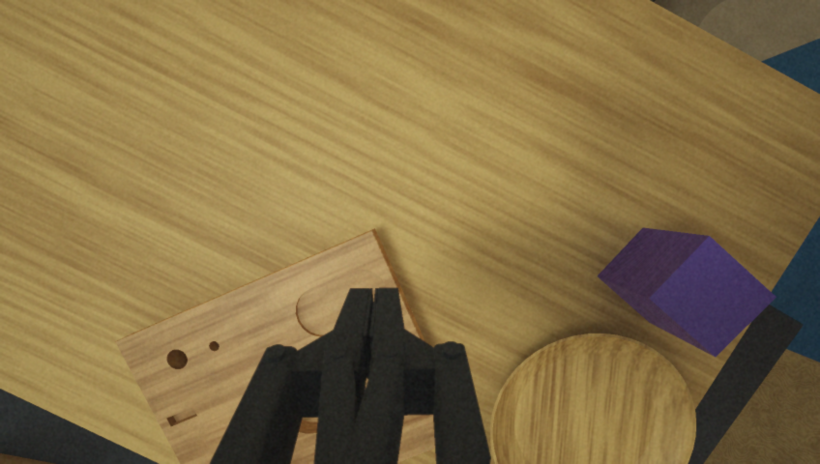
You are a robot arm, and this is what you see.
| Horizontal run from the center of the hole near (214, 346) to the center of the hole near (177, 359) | 2.7 cm |
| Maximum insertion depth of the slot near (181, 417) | 0.5 cm |
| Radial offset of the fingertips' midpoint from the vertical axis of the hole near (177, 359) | 16.0 cm |
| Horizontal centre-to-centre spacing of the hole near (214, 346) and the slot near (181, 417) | 5.6 cm |
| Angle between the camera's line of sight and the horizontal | 84° |
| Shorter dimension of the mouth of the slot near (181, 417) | 0.7 cm |
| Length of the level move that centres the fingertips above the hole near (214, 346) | 13.3 cm |
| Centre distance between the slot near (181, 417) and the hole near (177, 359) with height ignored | 4.1 cm |
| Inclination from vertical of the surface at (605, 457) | 90° |
